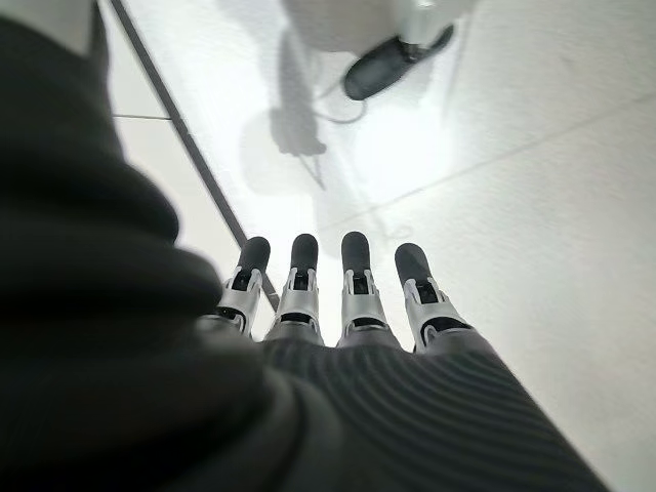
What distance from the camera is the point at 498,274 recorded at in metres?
0.532

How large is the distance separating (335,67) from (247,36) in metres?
0.148

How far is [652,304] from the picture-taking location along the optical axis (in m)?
0.505

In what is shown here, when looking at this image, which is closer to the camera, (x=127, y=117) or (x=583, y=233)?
(x=127, y=117)

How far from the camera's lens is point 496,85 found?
44.3 cm

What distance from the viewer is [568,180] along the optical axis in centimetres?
46.9

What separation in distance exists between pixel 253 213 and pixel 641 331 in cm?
71.9

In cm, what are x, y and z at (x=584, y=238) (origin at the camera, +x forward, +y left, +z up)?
(49.1, -45.9, 1.5)

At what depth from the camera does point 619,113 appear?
427 mm

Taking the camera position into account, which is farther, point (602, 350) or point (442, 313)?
point (602, 350)

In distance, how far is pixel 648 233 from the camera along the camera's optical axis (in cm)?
47.1

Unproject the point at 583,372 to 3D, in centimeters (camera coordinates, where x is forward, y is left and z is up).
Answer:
(56.2, -52.6, -23.3)

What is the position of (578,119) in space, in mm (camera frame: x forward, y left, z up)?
(440, -404, 187)

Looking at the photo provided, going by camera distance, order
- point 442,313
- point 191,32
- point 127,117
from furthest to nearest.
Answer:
point 191,32, point 127,117, point 442,313

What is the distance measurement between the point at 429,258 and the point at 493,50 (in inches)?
12.64

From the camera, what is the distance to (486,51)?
43.1 cm

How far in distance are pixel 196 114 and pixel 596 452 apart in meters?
1.027

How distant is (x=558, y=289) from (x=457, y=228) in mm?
207

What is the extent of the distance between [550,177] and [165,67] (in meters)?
0.638

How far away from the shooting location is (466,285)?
0.546 m

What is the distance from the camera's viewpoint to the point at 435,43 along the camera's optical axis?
1.434 ft

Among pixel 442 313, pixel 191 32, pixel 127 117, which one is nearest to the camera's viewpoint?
pixel 442 313
